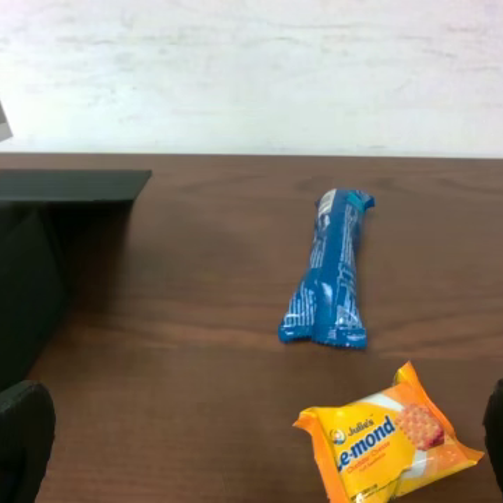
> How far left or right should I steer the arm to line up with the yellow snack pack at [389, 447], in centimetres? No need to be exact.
The side-to-side move that centers the gripper on the yellow snack pack at [389, 447] is 6 centimetres to the right.
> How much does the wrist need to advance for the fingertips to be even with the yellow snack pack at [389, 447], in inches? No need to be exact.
Counting only the direction the gripper points, the yellow snack pack at [389, 447] is ahead of the jaw tips by 4 inches.
